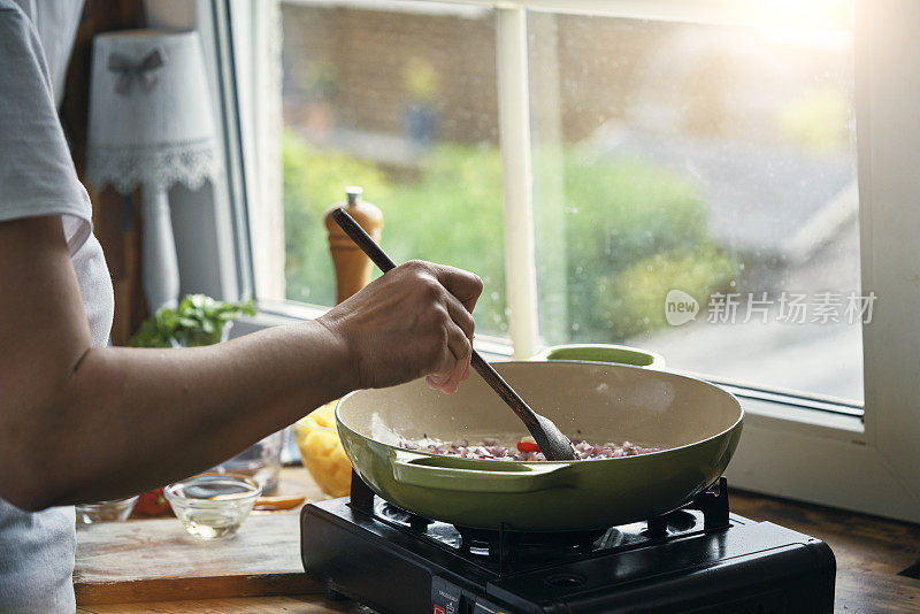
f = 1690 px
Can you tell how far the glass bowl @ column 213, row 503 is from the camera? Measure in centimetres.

around 147 cm

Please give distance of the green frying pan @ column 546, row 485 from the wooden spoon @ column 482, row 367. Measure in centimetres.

around 18 cm

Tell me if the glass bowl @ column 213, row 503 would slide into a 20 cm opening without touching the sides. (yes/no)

yes

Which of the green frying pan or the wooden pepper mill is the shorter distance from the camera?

the green frying pan

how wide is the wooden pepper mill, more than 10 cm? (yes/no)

no

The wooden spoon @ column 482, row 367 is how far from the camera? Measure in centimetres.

around 133 cm

